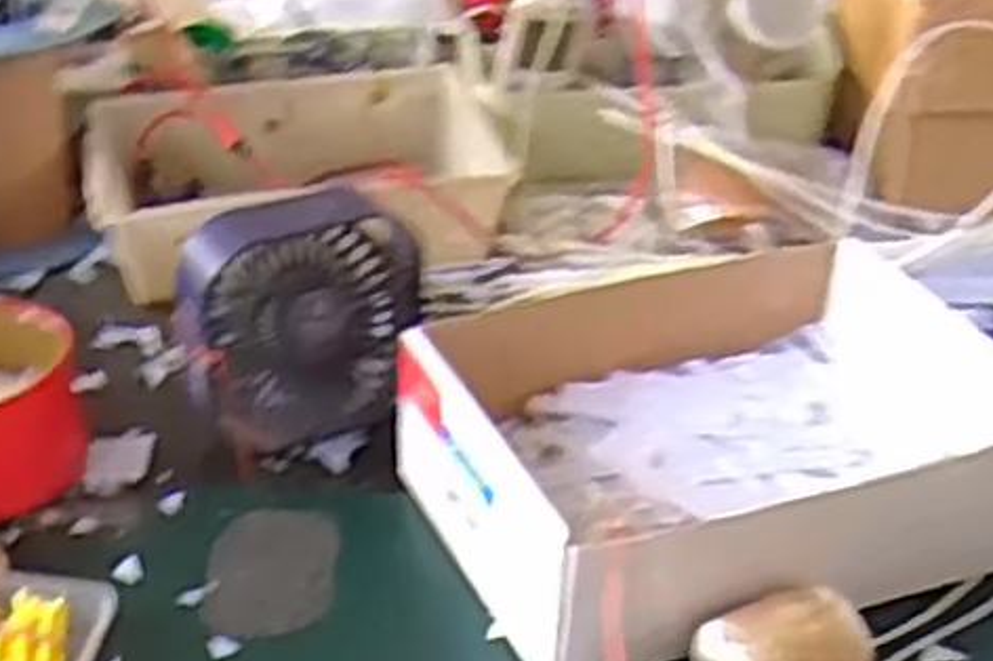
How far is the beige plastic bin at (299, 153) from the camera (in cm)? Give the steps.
Opposite edges: (85, 205), (516, 161)
Physical size ≈ 26.8 cm
Apparent size = √((516 − 85)² + (205 − 161)²) = 433 px
Focal length ≈ 1400 px
Distance from the camera = focal length × physical size ÷ apparent size = 1400 × 26.8 ÷ 433 = 86.7 cm
